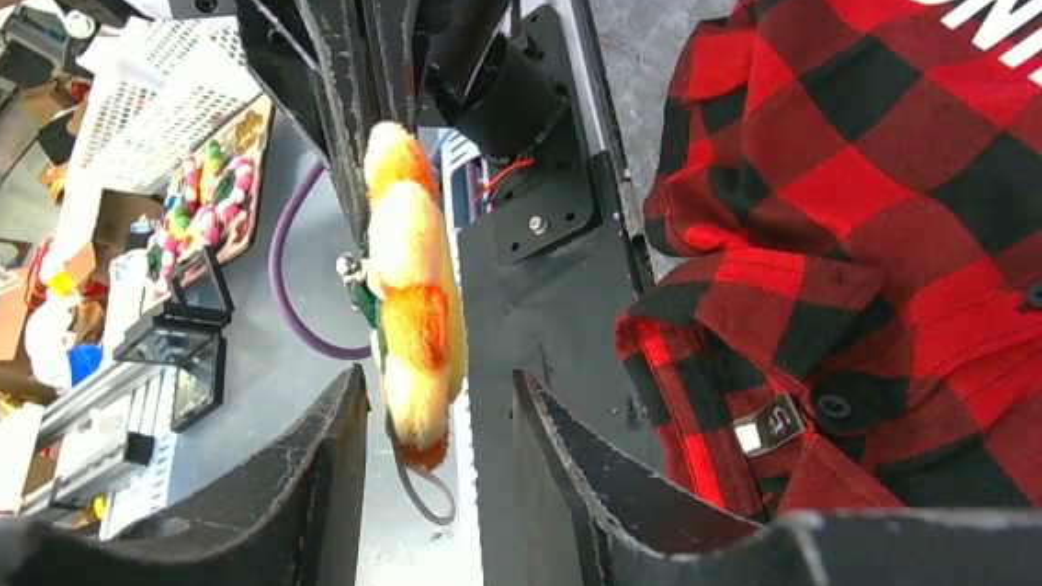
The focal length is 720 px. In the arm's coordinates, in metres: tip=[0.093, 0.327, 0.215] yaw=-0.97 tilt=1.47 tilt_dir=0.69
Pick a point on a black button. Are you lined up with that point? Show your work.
Black button: at (831, 406)
Spot straight below the gripper: (779, 549)
Gap right in the image ≈ 0.037 m
Gap up in the image ≈ 0.043 m
Image right, in the arm's axes = (cos(yaw), sin(yaw)) = (cos(-0.97), sin(-0.97)) = (0.565, -0.825)
Image up, in the arm's axes = (-sin(yaw), cos(yaw)) = (0.825, 0.565)
Move = gap right × image right + gap up × image up = 0.037 × (0.565, -0.825) + 0.043 × (0.825, 0.565) = (0.056, -0.006) m
Goal = tip + move = (0.093, 0.327) + (0.056, -0.006) = (0.149, 0.321) m
Distance to move = √(0.056² + (-0.006)²) = 0.056 m
Lined up (within 0.02 m)? 0.056 ≥ 0.02, so no
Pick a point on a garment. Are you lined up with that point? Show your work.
Garment: at (848, 186)
Spot straight below the gripper: (779, 549)
Gap right in the image ≈ 0.069 m
Gap up in the image ≈ 0.134 m
Image right, in the arm's axes = (cos(yaw), sin(yaw)) = (cos(-0.97), sin(-0.97)) = (0.565, -0.825)
Image up, in the arm's axes = (-sin(yaw), cos(yaw)) = (0.825, 0.565)
Move = gap right × image right + gap up × image up = 0.069 × (0.565, -0.825) + 0.134 × (0.825, 0.565) = (0.150, 0.019) m
Goal = tip + move = (0.093, 0.327) + (0.150, 0.019) = (0.243, 0.346) m
Distance to move = √(0.150² + 0.019²) = 0.151 m
Lined up (within 0.02 m)? 0.151 ≥ 0.02, so no
